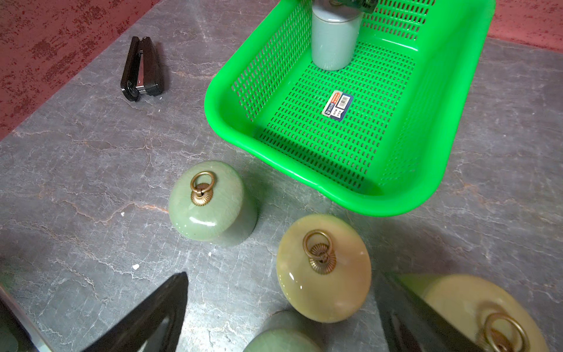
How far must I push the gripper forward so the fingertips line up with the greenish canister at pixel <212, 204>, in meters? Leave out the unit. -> 0.095
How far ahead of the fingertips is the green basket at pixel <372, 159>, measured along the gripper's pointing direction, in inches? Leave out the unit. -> 8.1
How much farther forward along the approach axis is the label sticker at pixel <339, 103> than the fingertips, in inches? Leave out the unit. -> 11.2
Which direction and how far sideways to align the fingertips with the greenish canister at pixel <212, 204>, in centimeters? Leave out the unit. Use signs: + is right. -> -6.5
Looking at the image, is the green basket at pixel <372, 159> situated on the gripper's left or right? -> right
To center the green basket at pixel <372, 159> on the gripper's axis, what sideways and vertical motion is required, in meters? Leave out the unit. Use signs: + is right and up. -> [0.136, -0.025]
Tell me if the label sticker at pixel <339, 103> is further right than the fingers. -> Yes.
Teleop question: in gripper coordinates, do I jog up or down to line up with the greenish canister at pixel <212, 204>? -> down
